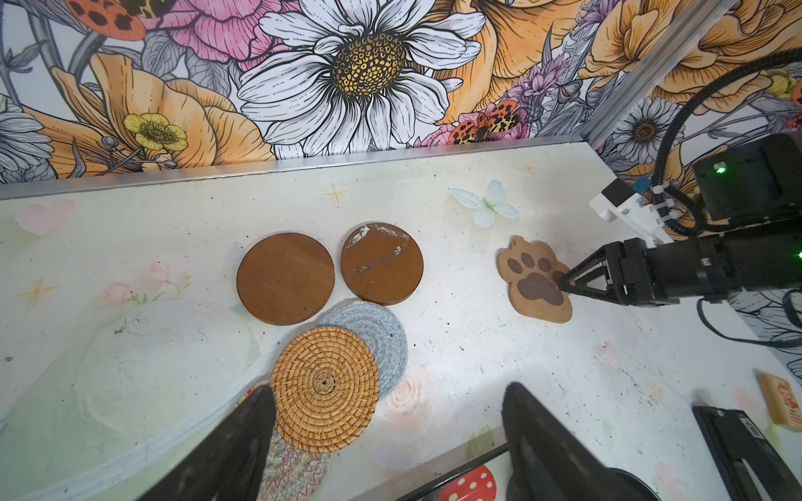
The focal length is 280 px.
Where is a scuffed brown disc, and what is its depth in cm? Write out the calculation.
Position in the image: (382, 262)
Edge pixels: (341, 252), (422, 274)
Size in the image = sqrt((422 - 341)^2 + (274 - 252)^2) = 84 px
Physical size ≈ 10.9 cm
Depth = focal length * physical size / size in the image = 280 * 10.9 / 84 = 36.3 cm
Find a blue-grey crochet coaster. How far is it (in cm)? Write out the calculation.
Position in the image: (382, 329)
Edge pixels: (339, 301), (402, 375)
Size in the image = sqrt((402 - 339)^2 + (375 - 301)^2) = 97 px
Physical size ≈ 10.5 cm
Depth = focal length * physical size / size in the image = 280 * 10.5 / 97 = 30.3 cm
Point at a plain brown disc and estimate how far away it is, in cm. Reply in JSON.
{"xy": [285, 277], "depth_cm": 33.3}
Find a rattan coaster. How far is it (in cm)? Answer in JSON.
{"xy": [325, 388], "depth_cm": 28.0}
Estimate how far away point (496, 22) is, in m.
0.394
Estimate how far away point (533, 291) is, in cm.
39.1
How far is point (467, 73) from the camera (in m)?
0.445
